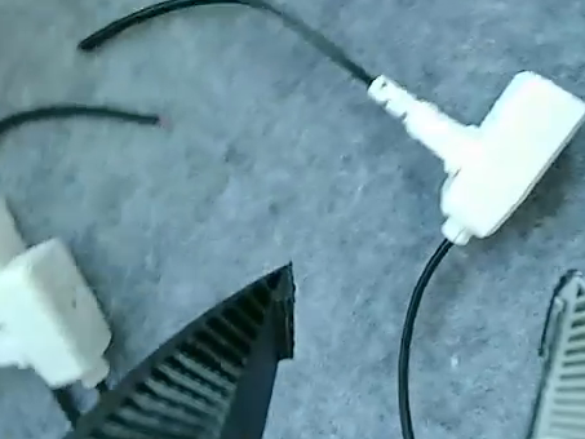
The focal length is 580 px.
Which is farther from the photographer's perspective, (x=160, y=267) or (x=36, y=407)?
(x=36, y=407)

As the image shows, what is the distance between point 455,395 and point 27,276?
162 mm

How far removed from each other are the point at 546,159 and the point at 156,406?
13.5 centimetres

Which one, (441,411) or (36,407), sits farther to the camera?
(36,407)

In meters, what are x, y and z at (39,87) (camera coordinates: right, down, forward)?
(-0.104, -0.054, 0.245)

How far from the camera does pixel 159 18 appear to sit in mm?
226

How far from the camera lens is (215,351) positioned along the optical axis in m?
0.103

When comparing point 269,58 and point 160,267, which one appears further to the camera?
point 160,267

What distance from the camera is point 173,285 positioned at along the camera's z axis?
0.240m

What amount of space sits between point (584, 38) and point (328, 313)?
13.0 centimetres

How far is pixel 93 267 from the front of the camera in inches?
9.83

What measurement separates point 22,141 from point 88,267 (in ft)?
0.196

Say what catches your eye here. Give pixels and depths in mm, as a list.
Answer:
- T-shaped plug [512,153]: 174 mm

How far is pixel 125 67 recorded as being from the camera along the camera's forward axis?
9.18 inches

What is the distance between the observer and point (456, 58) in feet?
0.645

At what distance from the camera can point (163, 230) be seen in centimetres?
23.8

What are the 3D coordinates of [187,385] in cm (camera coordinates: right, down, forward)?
(-1.7, 2.6, 9.4)

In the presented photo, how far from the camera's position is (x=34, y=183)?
25.2 cm
